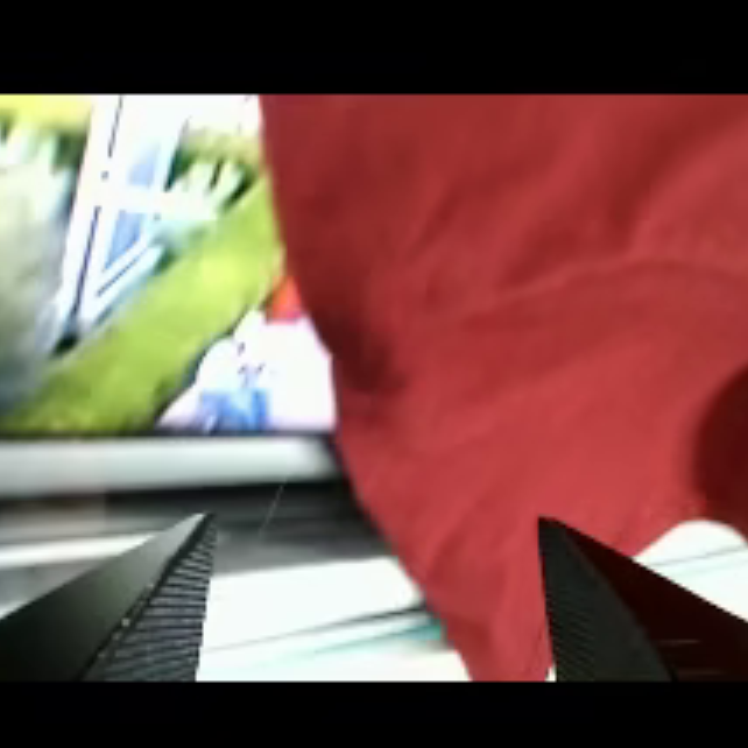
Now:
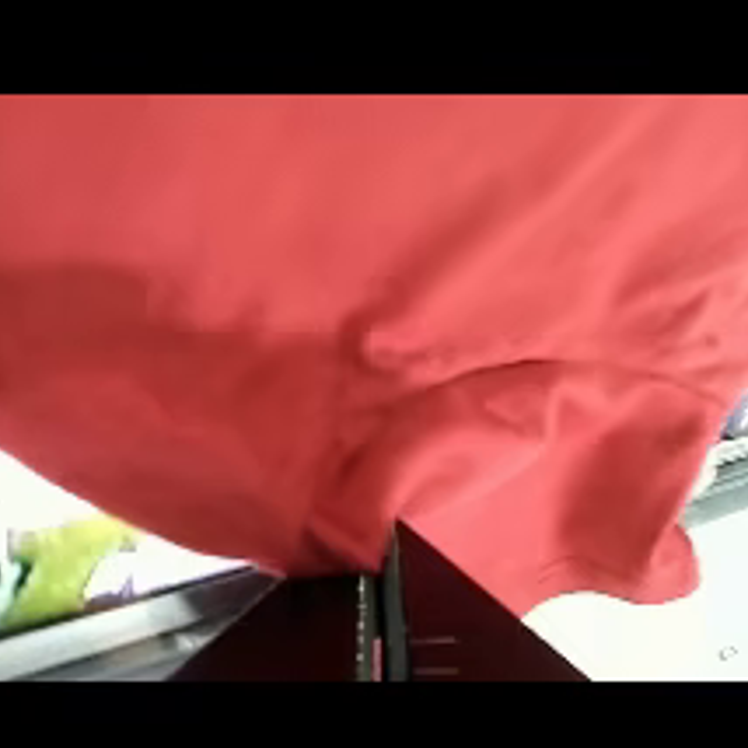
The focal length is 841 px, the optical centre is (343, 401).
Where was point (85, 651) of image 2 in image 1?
[273, 476]
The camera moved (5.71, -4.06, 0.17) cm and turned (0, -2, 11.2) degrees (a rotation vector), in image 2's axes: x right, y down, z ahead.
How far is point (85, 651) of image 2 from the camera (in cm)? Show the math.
Same point in image 1: (273, 476)
Lens distortion: small
Without the rotation = (273, 476) rotated by (0, 2, -11.2) degrees = (318, 485)
Disparity in x = 318 − 85 = 233 px
Pixels from centre = 318 − 343 = -25 px
Depth = (focal length × move right − pixels from centre × move ahead) ÷ disparity = (841 × 5.71 − (-25) × 0.17) ÷ 233 = (4802.11 − (-4.25)) ÷ 233 = 4806.36 ÷ 233 = 20.6 cm
